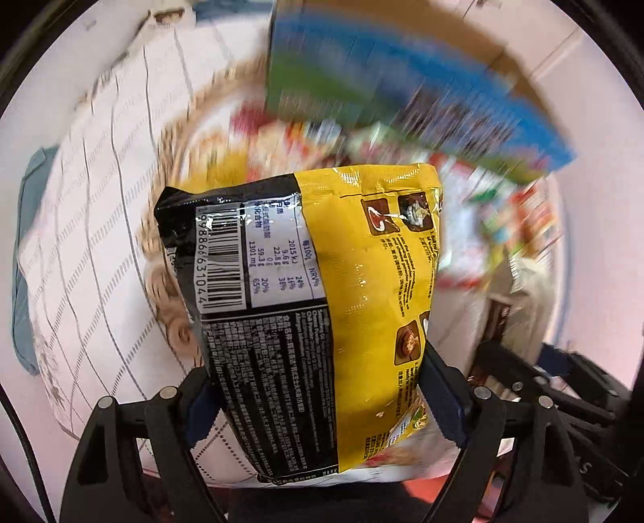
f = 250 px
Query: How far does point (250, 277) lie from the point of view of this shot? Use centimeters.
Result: Looks like 7.5 cm.
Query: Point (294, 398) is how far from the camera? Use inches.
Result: Roughly 3.2 in from the viewpoint.
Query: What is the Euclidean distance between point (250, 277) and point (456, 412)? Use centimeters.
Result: I'd say 8.2 cm.
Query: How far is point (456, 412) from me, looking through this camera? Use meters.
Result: The depth is 0.064 m.
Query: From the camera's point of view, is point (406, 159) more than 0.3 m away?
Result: no
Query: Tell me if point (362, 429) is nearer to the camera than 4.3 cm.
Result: no
